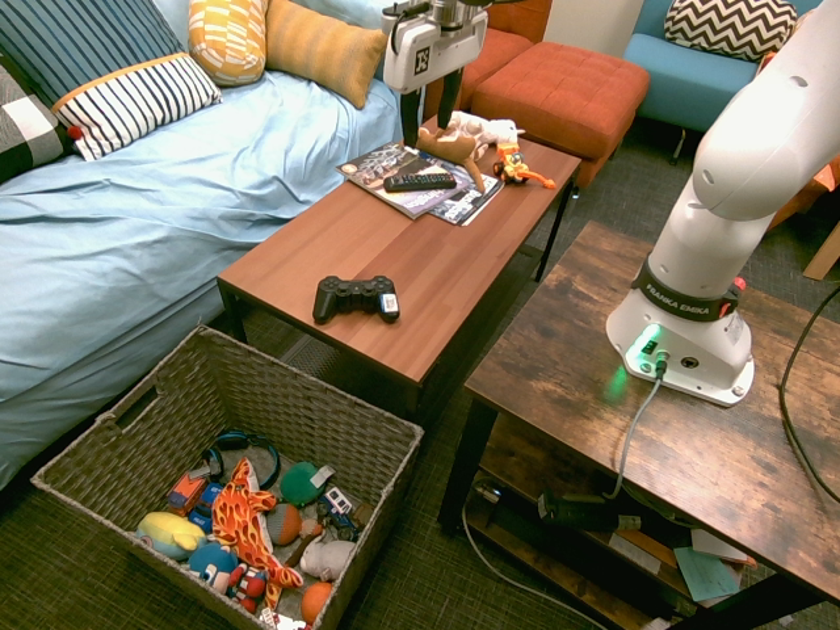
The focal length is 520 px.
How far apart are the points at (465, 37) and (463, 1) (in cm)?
19.1
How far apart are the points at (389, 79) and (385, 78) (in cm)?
0.7
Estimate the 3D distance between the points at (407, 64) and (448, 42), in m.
0.096
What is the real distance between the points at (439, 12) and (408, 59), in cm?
6.9
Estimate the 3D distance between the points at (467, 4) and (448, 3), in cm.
10.2
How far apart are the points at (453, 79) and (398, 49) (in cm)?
15.5
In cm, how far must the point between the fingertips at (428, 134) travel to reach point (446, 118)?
4.2
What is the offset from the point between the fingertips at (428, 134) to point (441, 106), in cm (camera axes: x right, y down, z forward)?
2.1, -4.5, 0.4
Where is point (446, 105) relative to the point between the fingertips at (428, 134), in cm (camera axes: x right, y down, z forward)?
2.9, -4.4, -0.3
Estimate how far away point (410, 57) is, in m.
0.641
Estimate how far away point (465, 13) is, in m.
0.652
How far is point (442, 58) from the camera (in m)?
0.703
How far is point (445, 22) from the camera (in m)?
0.649
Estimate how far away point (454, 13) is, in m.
0.644
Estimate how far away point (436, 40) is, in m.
0.675
